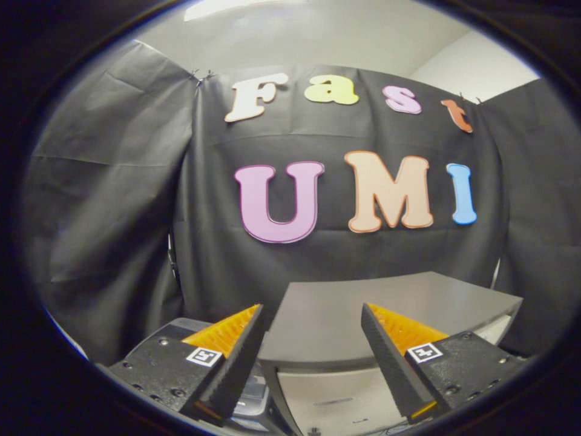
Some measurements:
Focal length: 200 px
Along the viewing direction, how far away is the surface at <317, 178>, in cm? About 60.7 cm from the camera.
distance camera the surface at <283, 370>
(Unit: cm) About 13.5 cm from the camera.
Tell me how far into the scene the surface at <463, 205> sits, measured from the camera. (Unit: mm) About 566 mm from the camera.
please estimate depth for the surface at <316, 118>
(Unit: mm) About 630 mm from the camera.
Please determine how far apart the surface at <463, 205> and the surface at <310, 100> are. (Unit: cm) Best guess: 77.7 cm.
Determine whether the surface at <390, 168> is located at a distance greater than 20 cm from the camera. yep
